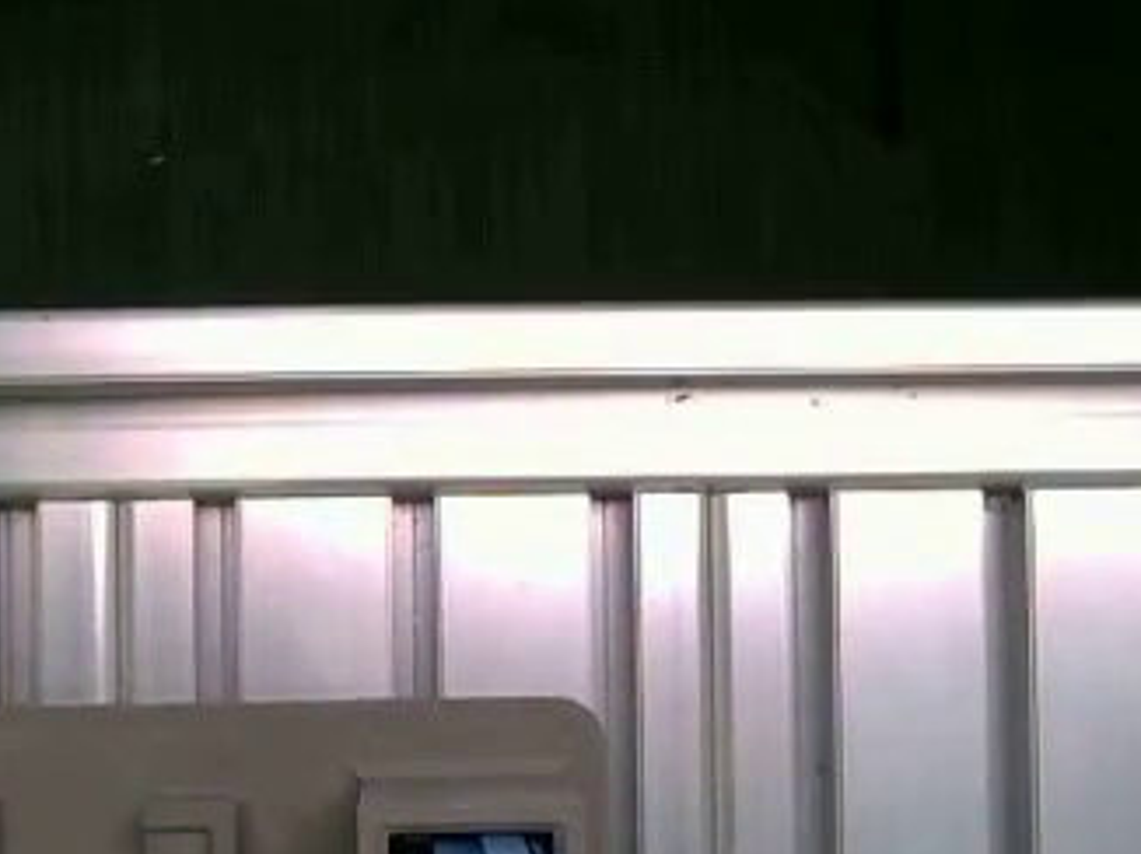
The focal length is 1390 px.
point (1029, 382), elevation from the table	0.0 cm.
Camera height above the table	27.7 cm.
